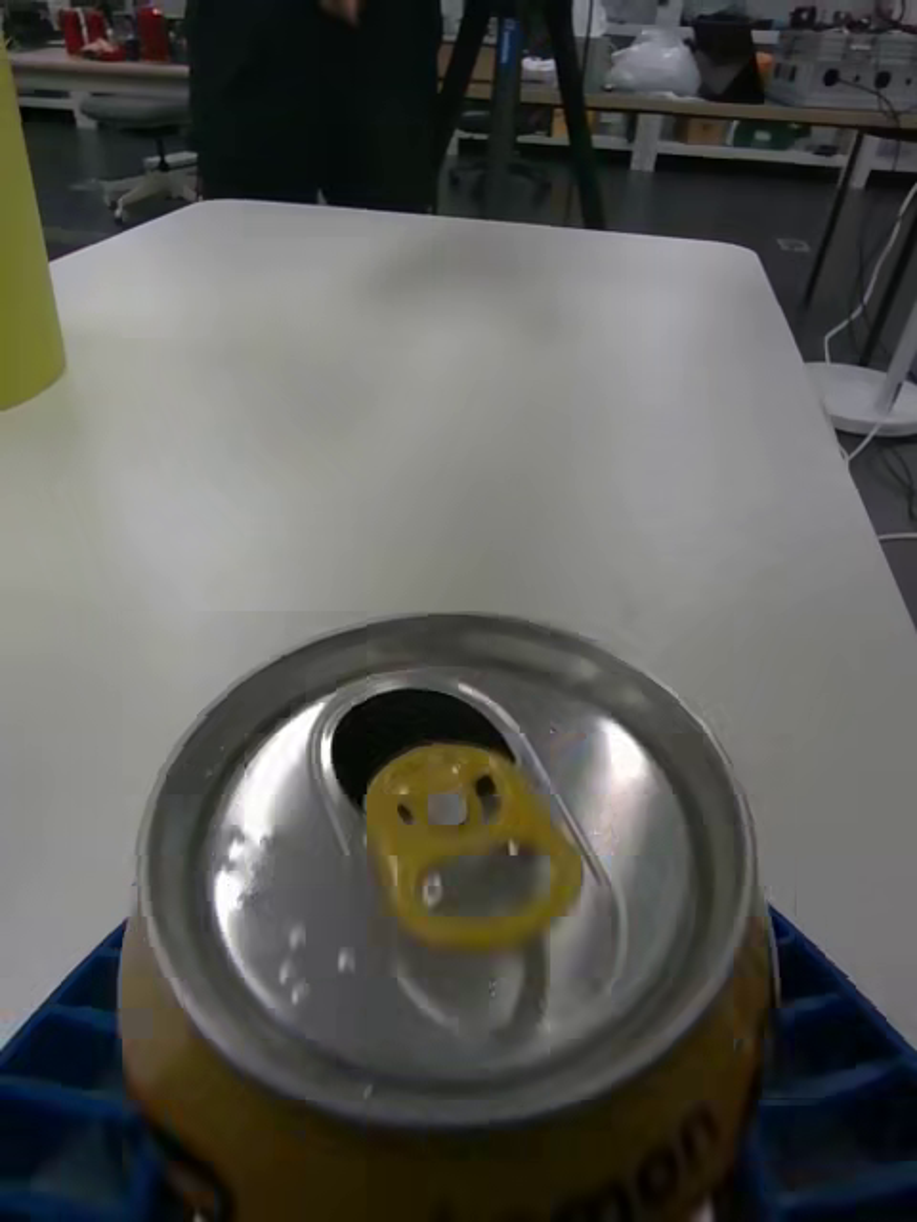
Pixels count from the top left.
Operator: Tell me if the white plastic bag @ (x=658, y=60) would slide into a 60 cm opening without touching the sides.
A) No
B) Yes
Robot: B) Yes
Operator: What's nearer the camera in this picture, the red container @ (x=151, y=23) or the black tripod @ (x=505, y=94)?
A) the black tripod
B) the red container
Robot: A) the black tripod
